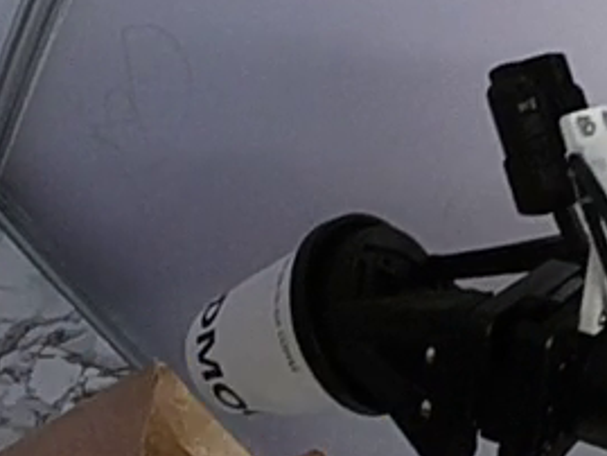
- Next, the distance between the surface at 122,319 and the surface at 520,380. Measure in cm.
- 58cm or so.
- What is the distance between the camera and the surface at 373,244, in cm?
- The surface at 373,244 sits about 32cm away.
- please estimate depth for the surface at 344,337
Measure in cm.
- Maybe 29cm.
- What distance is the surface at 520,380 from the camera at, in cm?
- Maybe 24cm.
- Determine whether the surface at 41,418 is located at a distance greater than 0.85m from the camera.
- No
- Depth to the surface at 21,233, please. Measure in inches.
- Its depth is about 30in.
